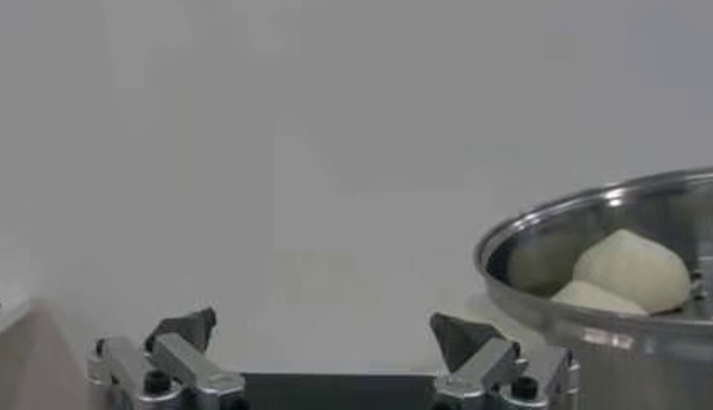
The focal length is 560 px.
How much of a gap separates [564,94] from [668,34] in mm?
129

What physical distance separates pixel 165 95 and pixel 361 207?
263 millimetres

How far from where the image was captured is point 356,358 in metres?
0.697

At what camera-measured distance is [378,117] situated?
2.123ft

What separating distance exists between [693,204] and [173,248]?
524mm

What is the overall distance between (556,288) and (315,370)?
1.134 feet

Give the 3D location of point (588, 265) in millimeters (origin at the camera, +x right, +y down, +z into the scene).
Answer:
(176, 46, 447)

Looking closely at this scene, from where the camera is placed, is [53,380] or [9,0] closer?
[9,0]

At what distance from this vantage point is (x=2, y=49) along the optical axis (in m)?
0.598

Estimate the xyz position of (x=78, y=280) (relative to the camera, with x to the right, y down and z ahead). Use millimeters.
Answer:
(-338, 92, 651)

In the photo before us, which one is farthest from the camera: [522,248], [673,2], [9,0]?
[673,2]

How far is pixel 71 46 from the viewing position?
60.4 centimetres

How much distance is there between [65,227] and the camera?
2.094ft

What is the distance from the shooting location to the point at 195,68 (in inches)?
24.43

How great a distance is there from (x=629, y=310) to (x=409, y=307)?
330 millimetres

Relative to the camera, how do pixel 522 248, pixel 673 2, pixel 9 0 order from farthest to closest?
1. pixel 673 2
2. pixel 9 0
3. pixel 522 248

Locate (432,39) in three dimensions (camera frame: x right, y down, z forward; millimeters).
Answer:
(85, -187, 636)

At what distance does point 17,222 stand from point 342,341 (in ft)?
1.374

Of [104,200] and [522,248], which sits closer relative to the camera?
[522,248]

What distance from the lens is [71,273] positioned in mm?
649

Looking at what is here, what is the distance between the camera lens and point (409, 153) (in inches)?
25.87

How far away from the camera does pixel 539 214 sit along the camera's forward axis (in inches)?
18.30

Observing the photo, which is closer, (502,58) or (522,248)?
(522,248)
